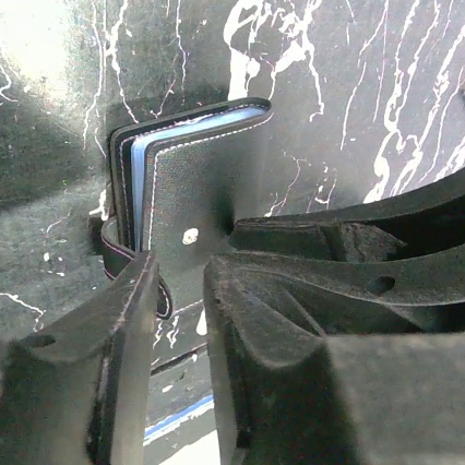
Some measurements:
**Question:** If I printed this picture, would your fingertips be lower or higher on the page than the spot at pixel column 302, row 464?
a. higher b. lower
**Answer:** a.

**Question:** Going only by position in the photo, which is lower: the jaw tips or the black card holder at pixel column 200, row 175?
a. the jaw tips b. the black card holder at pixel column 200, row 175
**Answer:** a.

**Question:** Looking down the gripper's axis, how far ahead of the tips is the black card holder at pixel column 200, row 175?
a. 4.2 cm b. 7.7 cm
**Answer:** a.

